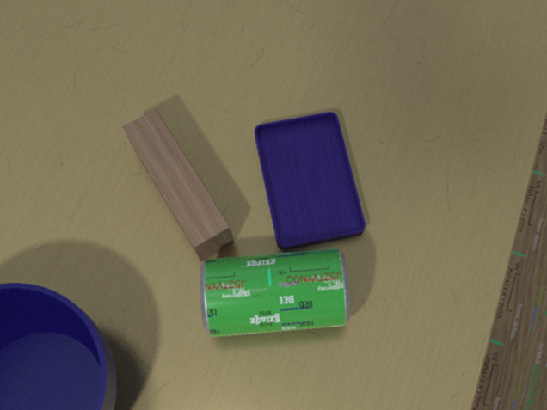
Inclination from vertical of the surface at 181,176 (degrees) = 90
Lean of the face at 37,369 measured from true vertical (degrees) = 90
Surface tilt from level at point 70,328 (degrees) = 64
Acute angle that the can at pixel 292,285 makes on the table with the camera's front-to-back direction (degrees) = 89
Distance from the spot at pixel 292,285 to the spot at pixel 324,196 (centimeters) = 13
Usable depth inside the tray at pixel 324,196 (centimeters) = 1
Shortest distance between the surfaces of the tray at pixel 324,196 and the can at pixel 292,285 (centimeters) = 2
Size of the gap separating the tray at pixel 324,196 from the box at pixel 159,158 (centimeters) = 4
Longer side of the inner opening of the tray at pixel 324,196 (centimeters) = 12
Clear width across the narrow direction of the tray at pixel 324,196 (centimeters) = 8
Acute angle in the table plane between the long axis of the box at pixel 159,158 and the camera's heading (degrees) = 27
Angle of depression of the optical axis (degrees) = 69
